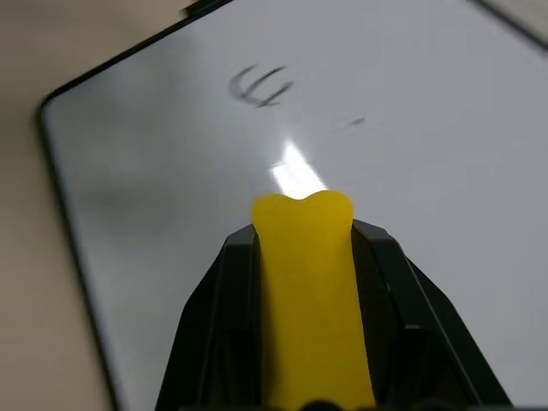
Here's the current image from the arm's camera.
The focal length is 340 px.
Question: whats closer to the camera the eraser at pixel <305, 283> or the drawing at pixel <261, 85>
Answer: eraser

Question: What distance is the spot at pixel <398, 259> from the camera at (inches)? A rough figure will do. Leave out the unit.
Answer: 3

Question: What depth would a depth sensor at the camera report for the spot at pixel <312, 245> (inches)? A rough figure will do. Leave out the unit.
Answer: 4

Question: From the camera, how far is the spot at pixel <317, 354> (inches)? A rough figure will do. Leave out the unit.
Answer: 3

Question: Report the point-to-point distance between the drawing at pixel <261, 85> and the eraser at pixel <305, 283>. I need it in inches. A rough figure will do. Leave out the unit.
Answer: 3

